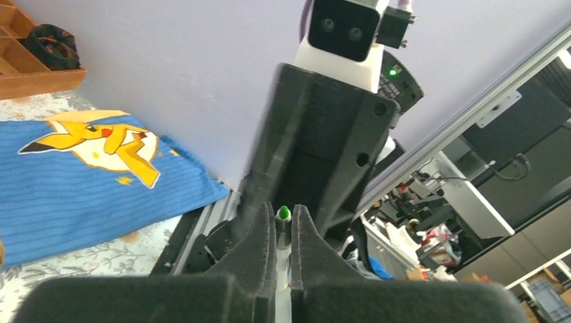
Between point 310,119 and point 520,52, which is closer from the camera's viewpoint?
point 310,119

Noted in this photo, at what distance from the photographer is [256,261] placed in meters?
0.08

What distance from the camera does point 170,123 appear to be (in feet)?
2.59

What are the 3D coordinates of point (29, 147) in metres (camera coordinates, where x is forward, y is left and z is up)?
(0.502, 0.372, 0.020)

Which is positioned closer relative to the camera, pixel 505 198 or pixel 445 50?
pixel 445 50

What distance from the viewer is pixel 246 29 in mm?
699

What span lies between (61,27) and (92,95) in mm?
145

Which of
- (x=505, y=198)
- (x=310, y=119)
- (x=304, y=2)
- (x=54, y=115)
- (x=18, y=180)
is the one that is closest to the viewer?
(x=310, y=119)

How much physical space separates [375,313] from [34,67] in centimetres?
75.1

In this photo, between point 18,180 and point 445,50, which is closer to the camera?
point 18,180

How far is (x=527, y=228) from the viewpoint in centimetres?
353.7

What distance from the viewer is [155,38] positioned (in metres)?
0.71

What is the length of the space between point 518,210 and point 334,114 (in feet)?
13.75

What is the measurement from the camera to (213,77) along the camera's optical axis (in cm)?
74.2

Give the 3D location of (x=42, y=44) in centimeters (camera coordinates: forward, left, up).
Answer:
(60.7, 42.5, 20.4)

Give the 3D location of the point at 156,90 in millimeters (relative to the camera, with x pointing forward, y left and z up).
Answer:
(758, 281, 156)

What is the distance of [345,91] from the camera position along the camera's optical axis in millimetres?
216

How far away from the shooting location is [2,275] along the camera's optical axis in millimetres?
386

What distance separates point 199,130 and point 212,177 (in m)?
0.12

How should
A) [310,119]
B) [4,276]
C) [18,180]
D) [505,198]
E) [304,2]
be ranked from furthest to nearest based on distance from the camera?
[505,198] → [304,2] → [18,180] → [4,276] → [310,119]

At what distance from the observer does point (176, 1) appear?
68.2cm

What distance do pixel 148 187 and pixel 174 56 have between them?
0.921 feet

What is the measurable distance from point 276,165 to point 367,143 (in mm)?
54
